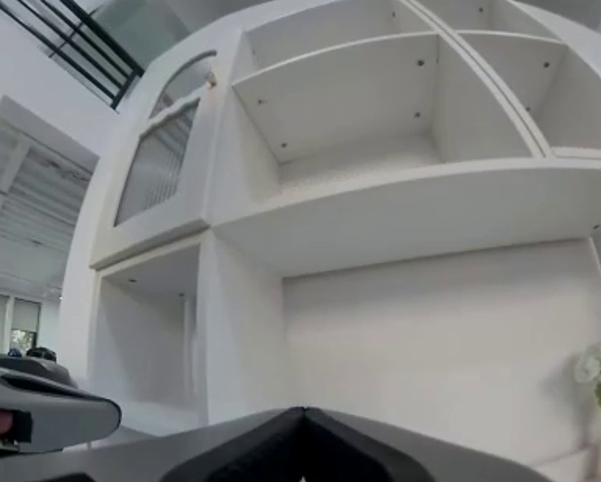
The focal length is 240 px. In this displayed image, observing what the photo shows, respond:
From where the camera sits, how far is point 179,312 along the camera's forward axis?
526 mm

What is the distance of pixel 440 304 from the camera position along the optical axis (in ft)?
1.281

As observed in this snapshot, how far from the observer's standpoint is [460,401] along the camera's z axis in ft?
0.994

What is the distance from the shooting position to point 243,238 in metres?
0.330

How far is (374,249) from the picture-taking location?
1.290 feet

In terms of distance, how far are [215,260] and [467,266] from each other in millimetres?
445

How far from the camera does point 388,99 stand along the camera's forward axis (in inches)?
18.90

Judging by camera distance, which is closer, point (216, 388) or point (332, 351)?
point (216, 388)

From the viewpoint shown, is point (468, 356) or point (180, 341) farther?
point (180, 341)

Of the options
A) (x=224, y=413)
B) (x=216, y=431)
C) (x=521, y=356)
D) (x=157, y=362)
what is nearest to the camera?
(x=216, y=431)

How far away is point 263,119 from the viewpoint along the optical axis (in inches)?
20.58

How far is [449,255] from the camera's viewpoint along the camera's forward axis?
0.421 meters

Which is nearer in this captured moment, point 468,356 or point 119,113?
point 468,356

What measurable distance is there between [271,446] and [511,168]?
0.312 metres

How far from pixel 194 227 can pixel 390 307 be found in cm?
36.1

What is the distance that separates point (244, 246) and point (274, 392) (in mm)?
247

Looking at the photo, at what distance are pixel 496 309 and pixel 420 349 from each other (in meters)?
0.169

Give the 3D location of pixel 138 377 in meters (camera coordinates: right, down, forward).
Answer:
(-0.328, 0.255, 0.364)

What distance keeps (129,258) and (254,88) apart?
0.393 metres

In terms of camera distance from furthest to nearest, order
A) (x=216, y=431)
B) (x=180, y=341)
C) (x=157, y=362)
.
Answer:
(x=180, y=341) → (x=157, y=362) → (x=216, y=431)

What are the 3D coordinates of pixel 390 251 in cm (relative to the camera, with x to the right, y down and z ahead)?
(15.7, 1.4, 40.1)

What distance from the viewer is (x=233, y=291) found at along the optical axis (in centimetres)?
31.3

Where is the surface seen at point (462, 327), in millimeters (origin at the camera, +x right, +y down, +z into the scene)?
(299, 147, 359)
